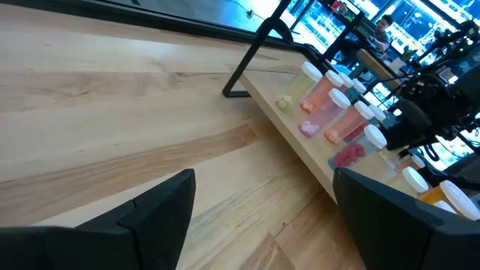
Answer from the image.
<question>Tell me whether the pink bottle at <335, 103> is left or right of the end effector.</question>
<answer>right</answer>
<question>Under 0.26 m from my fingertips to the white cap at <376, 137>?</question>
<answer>Yes</answer>
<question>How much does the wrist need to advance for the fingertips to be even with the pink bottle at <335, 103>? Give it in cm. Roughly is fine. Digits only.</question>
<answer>17</answer>
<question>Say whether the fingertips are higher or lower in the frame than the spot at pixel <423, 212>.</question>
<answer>Higher</answer>
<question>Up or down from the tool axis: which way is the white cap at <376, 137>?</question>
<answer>down</answer>
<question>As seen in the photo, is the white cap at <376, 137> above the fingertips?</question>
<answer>Yes</answer>
